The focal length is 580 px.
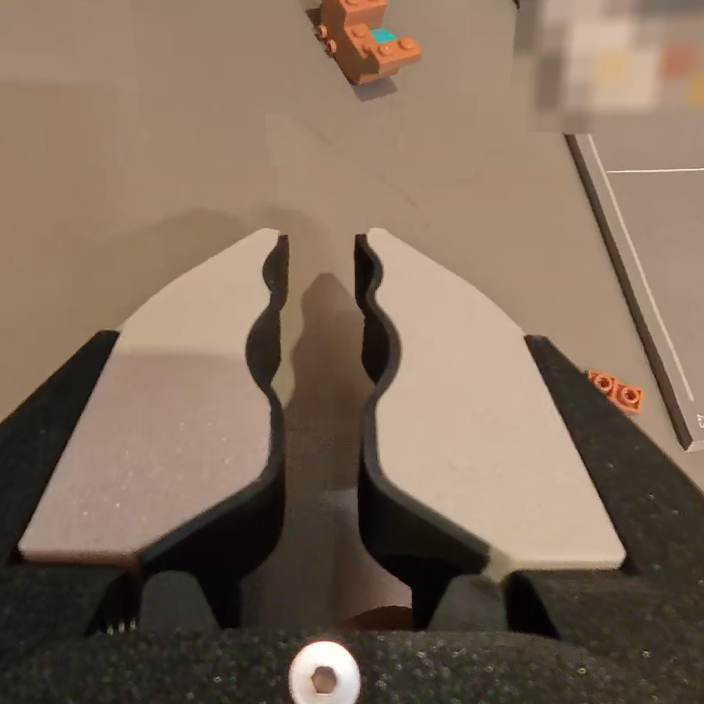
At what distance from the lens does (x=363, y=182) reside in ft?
0.621

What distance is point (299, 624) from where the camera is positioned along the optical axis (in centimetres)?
14.9

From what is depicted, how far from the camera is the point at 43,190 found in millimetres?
168

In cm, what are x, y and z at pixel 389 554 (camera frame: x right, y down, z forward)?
(0.5, 2.5, 7.9)

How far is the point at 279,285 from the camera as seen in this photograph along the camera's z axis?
117mm

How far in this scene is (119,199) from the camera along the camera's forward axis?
17.1cm

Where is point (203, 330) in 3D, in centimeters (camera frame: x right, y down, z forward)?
(-2.4, -0.4, 9.4)

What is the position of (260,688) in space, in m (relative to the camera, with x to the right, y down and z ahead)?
(-0.008, 0.028, 0.053)

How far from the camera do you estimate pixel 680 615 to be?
0.212 ft

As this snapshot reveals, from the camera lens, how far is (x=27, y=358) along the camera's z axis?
15.4 centimetres

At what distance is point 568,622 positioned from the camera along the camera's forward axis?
0.063m

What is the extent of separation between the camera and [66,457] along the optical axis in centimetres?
7.4
